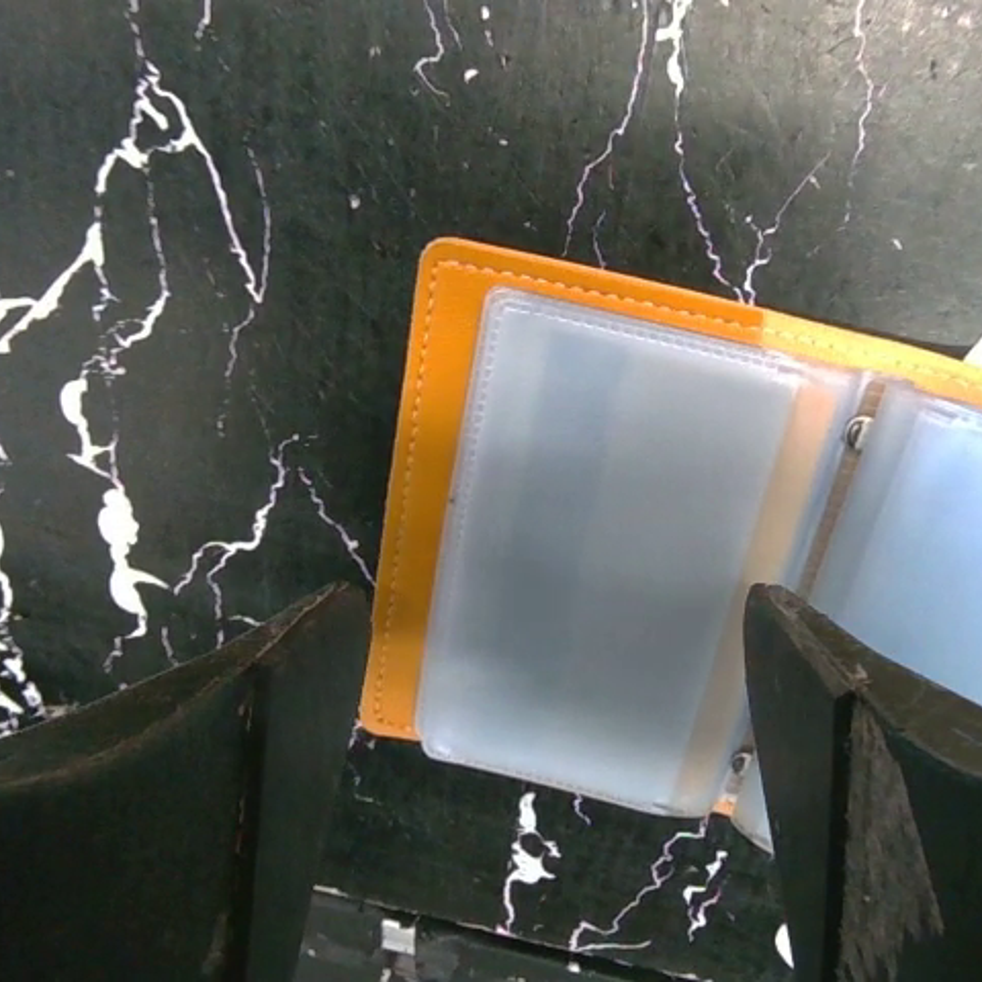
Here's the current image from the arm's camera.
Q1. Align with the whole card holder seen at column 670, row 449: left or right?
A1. right

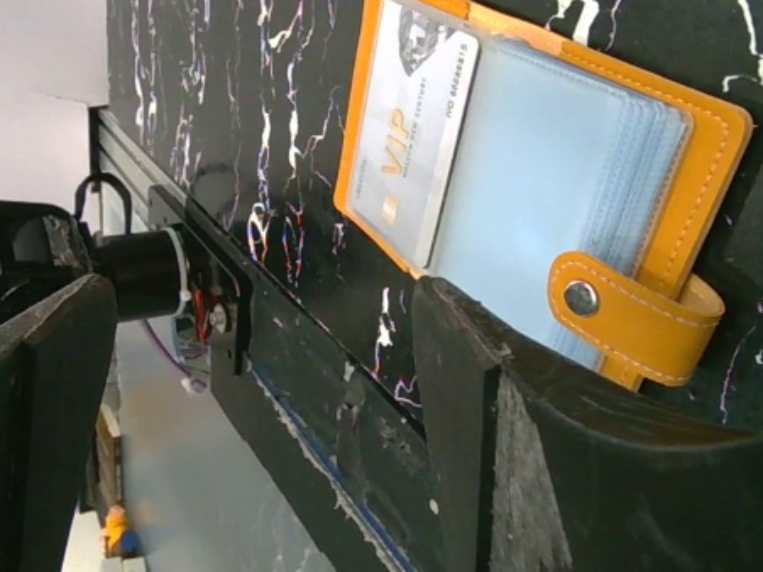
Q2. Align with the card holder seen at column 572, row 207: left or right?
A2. right

